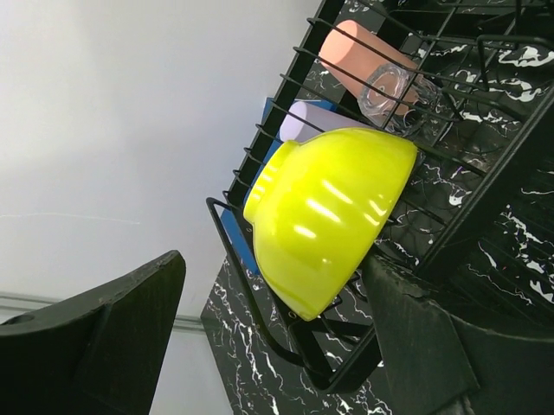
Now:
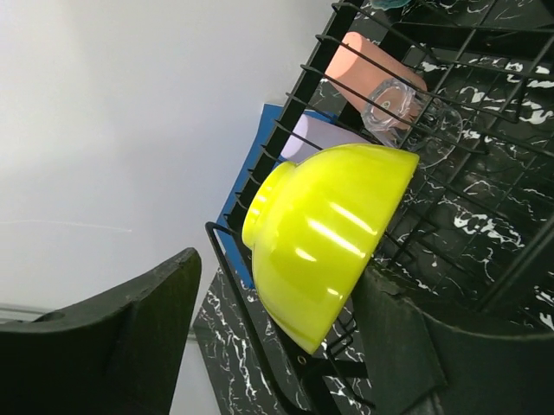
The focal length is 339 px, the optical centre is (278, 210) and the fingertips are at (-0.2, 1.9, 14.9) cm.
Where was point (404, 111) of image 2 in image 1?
[397, 94]
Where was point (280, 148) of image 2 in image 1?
[278, 127]
